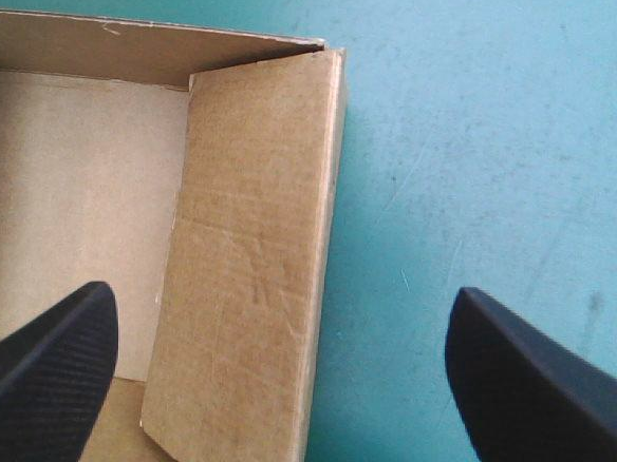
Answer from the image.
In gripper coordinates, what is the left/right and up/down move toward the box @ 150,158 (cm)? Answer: left: 7.7 centimeters, then down: 2.2 centimeters
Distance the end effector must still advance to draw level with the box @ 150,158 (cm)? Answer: around 19.3 centimeters
